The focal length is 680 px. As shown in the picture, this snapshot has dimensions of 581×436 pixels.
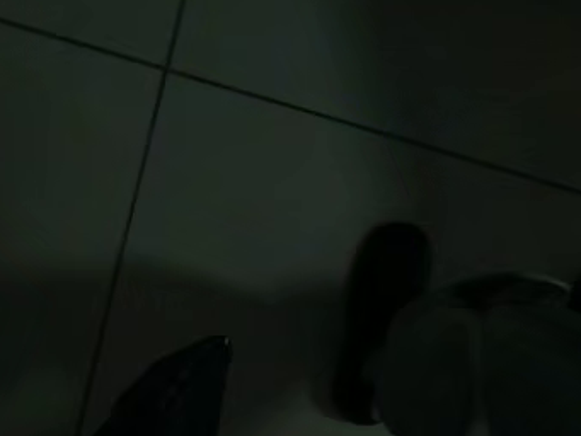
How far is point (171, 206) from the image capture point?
1.798 feet

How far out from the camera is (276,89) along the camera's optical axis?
55.6cm

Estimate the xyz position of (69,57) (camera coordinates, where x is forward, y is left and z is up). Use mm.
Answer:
(541, 160, 117)

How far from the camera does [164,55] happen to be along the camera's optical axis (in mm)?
547

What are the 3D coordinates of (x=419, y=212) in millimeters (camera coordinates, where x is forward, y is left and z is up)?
(571, -109, 5)

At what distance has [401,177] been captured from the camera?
0.569 meters

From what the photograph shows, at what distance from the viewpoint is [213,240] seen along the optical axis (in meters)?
0.552

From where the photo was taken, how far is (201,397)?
0.322 ft

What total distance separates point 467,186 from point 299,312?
0.585 feet

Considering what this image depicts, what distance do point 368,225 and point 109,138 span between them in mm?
210

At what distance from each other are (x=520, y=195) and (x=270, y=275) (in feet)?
0.744

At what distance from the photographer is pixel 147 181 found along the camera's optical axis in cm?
54.6

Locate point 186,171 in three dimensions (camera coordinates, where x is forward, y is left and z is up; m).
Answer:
(0.550, 0.078, 0.035)

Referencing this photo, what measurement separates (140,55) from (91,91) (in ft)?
0.149

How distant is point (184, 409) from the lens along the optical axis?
0.296 ft

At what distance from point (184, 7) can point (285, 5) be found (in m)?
0.076

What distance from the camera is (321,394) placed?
0.561 m

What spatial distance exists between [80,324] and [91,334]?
1.1 cm
